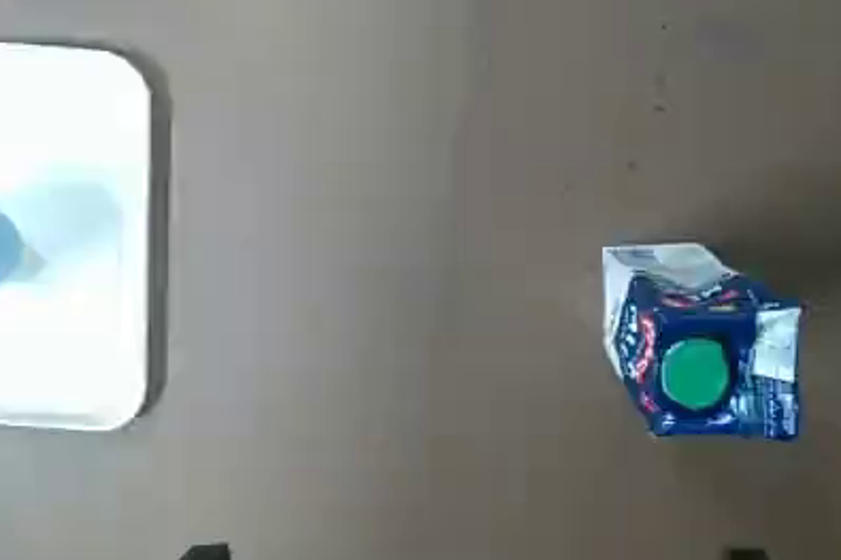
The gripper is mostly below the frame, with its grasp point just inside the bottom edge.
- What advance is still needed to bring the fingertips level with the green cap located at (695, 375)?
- 24.8 centimetres.
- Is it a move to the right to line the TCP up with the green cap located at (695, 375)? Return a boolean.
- True
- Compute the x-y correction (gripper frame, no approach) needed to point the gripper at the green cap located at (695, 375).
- Right: 8.9 centimetres, then down: 2.7 centimetres.
